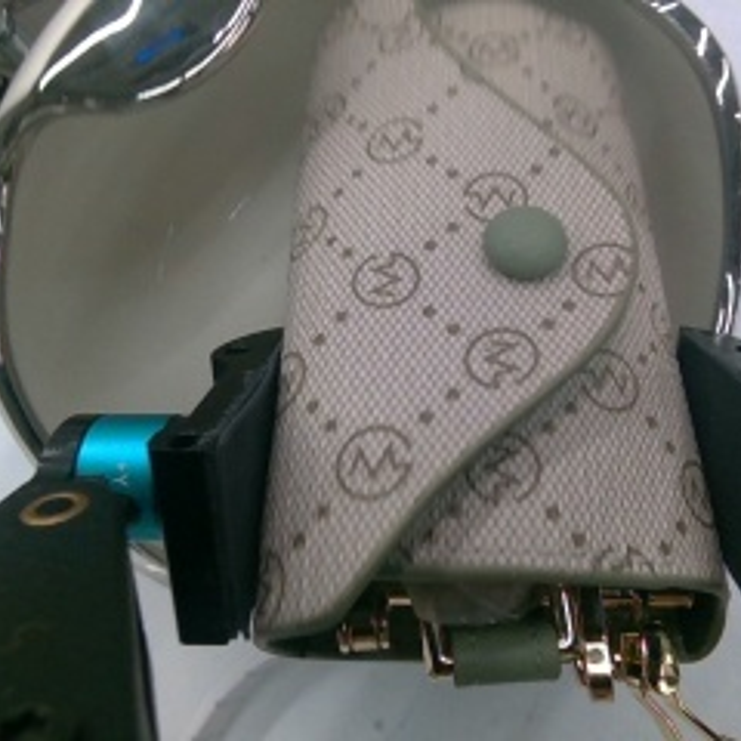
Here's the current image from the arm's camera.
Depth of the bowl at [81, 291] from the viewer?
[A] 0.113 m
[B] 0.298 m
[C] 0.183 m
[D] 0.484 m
A
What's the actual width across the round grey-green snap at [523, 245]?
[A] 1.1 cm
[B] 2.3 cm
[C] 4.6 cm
A
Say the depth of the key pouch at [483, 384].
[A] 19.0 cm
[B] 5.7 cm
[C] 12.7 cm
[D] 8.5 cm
D
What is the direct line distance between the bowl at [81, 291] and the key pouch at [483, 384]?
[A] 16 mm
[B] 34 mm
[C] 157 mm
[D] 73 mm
D
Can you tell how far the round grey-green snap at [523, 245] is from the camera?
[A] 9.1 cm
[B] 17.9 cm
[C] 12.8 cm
A
